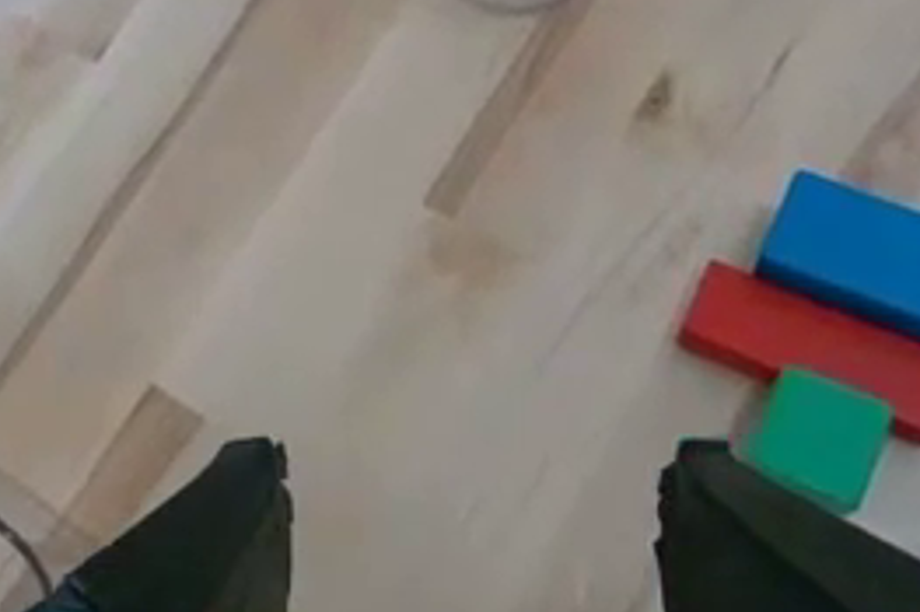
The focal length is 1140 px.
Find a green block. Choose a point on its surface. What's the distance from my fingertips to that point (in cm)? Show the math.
Where the fingertips would meet: pixel (478, 488), depth ≈ 11.0 cm
Green block: pixel (827, 424), depth ≈ 29.7 cm
Ahead = object depth − fingertip depth = 29.7 − 11.0 = 18.7 cm
Right of the fingertips ≈ 10.9 cm
Down from the fingertips ≈ 1.6 cm
Total distance = √(ahead² + right² + down²) = √(18.7² + 10.9² + 1.6²) = 21.7 cm
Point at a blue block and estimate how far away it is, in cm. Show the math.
Pixel: (858, 250)
Opposite edges: (862, 315), (902, 207)
Size in the image = √((902 − 862)² + (315 − 207)²) = 115 px
Physical size ≈ 3.2 cm
Depth = focal length × physical size ÷ size in the image = 1140 × 3.2 ÷ 115 = 31.7 cm
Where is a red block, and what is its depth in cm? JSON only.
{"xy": [757, 326], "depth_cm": 32.0}
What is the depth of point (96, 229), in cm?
38.6
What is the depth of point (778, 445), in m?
0.298
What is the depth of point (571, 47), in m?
0.374
